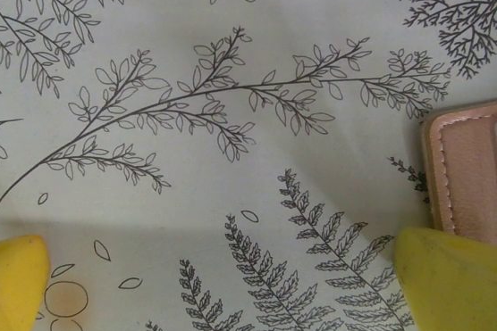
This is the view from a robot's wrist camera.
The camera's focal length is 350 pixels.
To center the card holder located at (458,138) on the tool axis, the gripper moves 6.0 cm right and 3.0 cm up.
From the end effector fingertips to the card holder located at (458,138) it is 6.7 cm.
